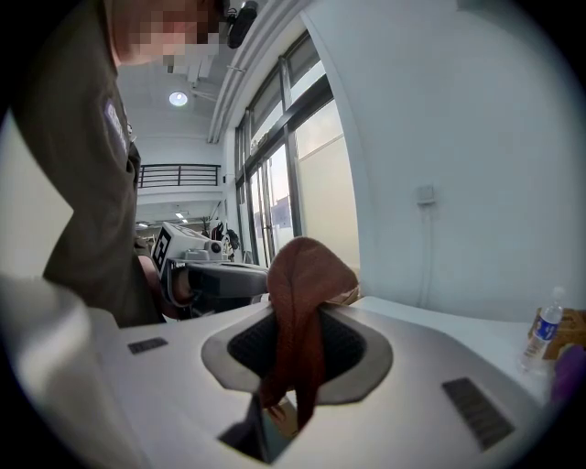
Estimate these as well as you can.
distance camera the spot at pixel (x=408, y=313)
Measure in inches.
I'd say 16.9in.

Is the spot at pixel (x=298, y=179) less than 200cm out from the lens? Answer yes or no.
yes

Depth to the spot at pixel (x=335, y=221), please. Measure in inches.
Approximately 49.3in.

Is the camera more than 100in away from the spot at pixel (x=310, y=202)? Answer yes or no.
no

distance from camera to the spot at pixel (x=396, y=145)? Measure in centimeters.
Roughly 51.5cm from the viewpoint.

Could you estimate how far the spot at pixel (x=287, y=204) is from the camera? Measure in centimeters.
I'd say 176.2cm.

